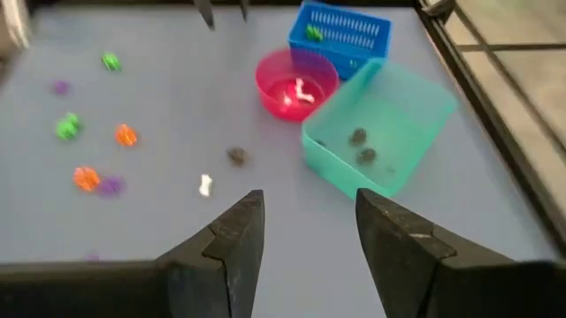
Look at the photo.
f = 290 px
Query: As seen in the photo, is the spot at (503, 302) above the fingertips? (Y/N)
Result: N.
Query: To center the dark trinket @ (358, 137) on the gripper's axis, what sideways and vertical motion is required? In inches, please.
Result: In gripper coordinates, pointing the fingers straight at the dark trinket @ (358, 137) calls for a shift of 3.6 in to the right and 2.1 in down.
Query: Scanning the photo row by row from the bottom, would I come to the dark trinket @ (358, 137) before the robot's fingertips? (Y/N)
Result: N.
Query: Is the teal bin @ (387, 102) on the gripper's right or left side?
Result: That's right.
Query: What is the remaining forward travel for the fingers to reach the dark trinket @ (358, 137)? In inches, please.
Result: 10.9 in forward.
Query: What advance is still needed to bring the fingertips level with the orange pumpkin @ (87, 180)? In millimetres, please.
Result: 215 mm more.
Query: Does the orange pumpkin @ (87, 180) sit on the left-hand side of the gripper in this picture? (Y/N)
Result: Y
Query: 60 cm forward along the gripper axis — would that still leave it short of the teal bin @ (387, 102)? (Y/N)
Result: N
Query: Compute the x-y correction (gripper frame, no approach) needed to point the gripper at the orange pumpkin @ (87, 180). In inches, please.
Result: Move the gripper 9.7 in to the left and 3.6 in down.
